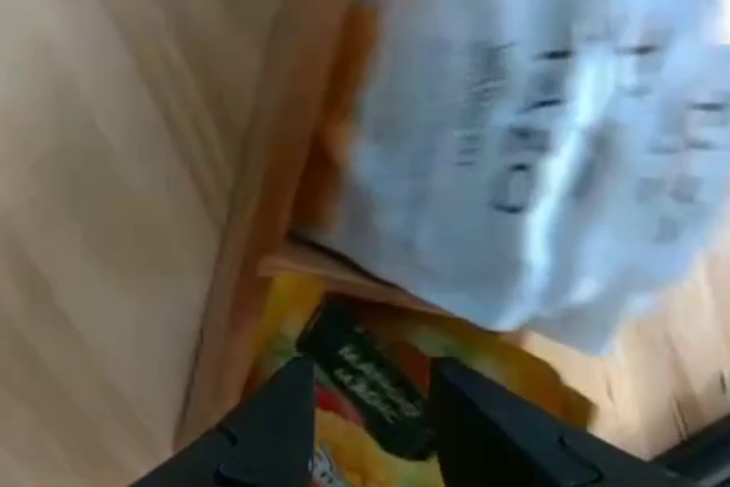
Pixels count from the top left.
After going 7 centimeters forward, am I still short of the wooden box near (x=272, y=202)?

No

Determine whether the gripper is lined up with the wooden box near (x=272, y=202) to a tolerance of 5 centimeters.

Yes

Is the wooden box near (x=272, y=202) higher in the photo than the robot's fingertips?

Yes

